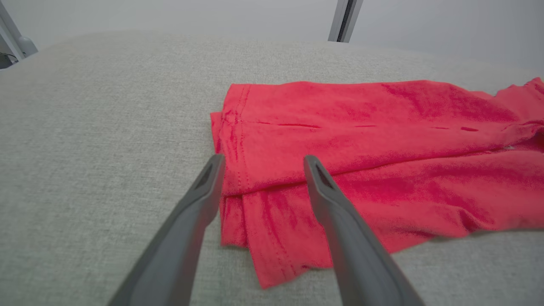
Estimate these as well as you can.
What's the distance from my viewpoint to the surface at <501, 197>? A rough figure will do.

15 centimeters.

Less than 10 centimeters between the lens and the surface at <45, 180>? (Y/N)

N.

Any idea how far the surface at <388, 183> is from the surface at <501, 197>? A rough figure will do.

9 centimeters.

